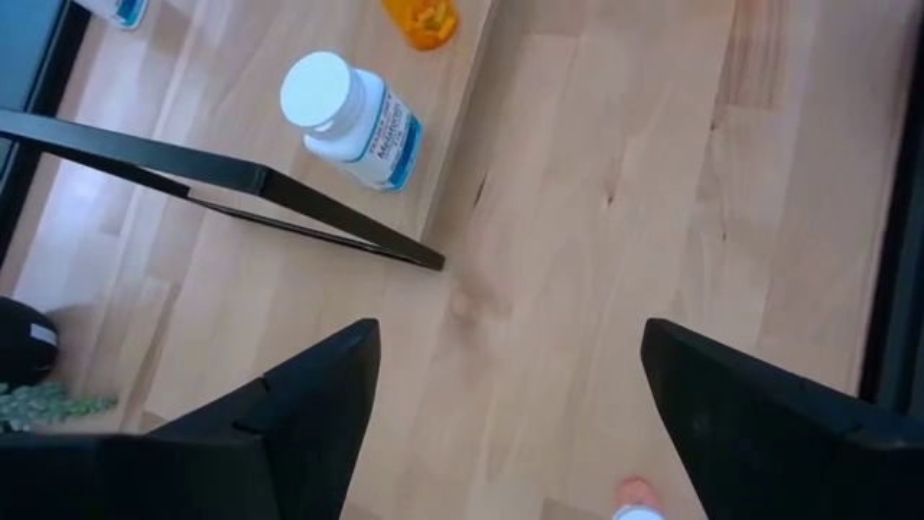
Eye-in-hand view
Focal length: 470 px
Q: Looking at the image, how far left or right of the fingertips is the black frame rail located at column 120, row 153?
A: 5.8 inches left
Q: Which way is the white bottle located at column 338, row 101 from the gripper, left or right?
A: left
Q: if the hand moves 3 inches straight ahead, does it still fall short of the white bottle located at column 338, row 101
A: yep
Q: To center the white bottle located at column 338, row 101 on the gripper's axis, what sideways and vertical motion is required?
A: 2.8 inches left; 2.1 inches up
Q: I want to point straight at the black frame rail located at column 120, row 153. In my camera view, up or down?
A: up
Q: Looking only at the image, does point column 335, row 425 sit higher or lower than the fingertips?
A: lower
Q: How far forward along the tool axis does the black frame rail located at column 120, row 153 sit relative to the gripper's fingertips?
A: 3.5 inches
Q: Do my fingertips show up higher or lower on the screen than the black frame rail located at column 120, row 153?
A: lower
